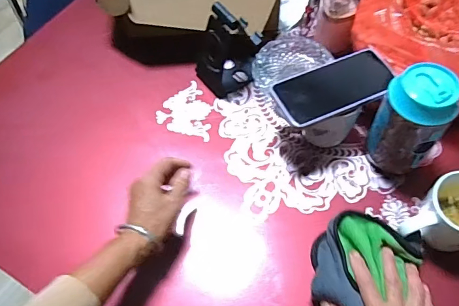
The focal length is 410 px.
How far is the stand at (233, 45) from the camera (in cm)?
61.2
